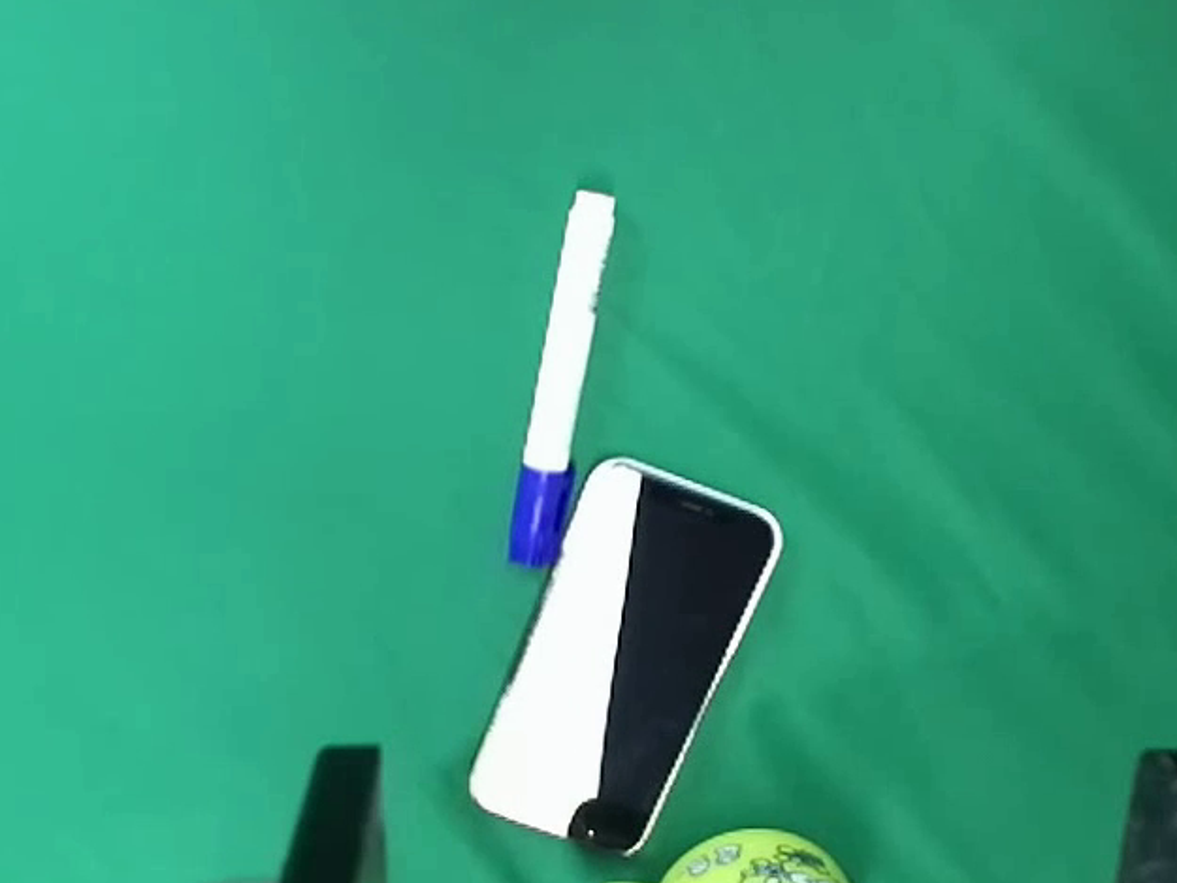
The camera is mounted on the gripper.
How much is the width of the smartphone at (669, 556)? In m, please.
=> 0.073 meters
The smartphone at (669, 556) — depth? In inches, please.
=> 20.0 inches
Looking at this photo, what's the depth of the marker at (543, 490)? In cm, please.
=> 49.6 centimeters
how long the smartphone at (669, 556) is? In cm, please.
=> 15.0 centimeters
